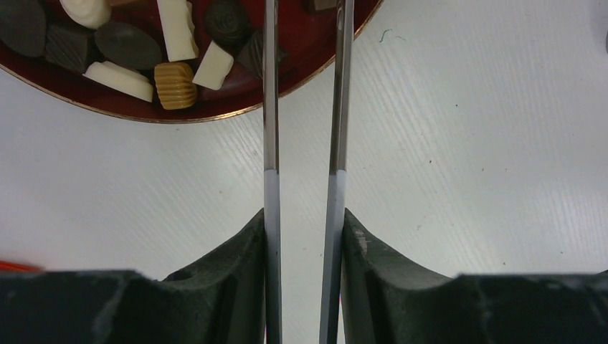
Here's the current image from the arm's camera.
### If an outpainting tool extended the scene outward past the brown chocolate @ (72, 53), away from the tweezers @ (345, 29), which border would grow, right or left?
Left.

### With sorted(objs, key=lambda o: -o.x), would the brown chocolate @ (72, 53) appear after or before a detection at the image's centre column?
After.

### A hand reaching in from which edge of the photo is less likely to knock the tan chocolate @ (173, 75), right or left?
Right.

### Pulled directly away from the camera, would the brown chocolate @ (72, 53) lead the way ahead of the tweezers @ (345, 29)?
Yes.

